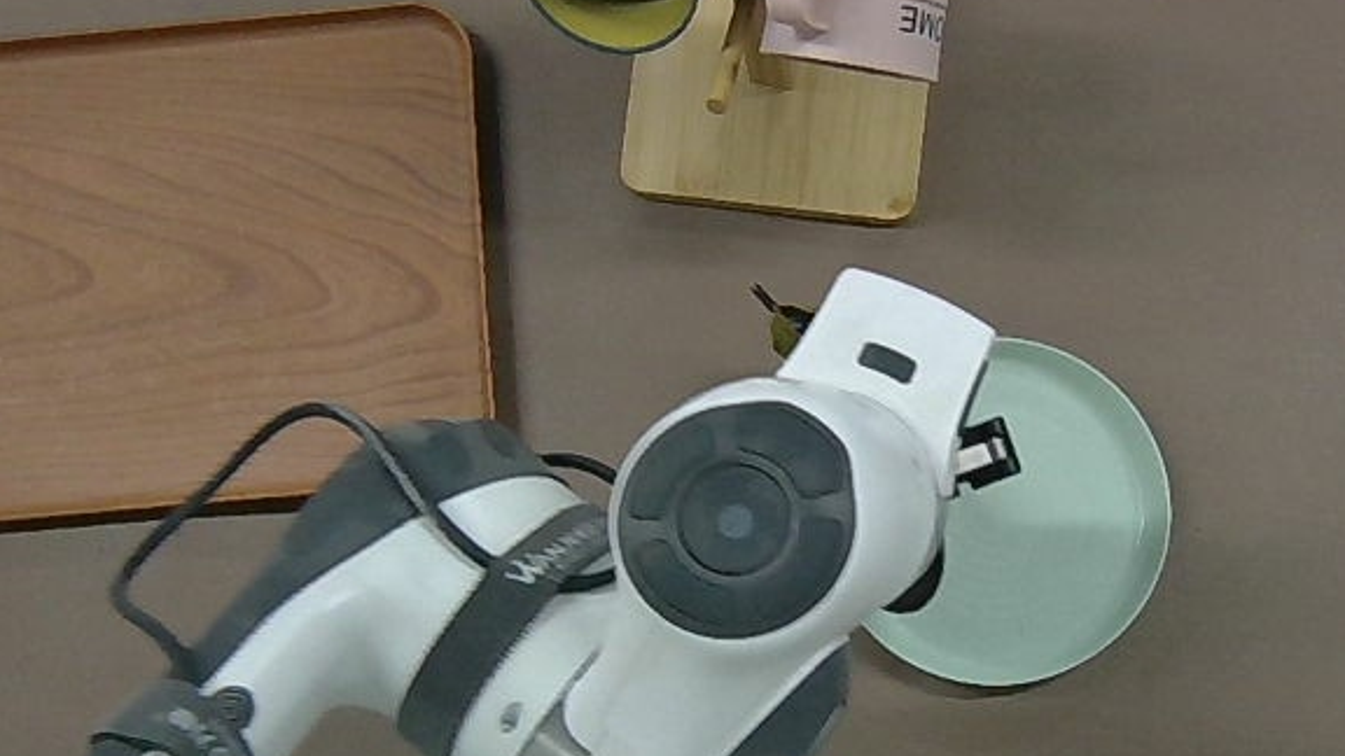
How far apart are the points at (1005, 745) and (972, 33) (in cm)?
39.0
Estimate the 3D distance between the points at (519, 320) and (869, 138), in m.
0.21
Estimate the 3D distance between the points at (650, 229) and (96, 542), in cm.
33.7
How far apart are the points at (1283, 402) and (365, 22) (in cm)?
54.2
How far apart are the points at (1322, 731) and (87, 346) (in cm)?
68.8
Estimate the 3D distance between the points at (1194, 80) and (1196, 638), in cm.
30.7
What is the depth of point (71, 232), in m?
0.86
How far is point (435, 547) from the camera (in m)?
0.48
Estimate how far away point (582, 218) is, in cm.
87.3
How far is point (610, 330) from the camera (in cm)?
86.7
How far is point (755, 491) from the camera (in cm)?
44.3
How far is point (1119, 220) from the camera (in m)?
0.88
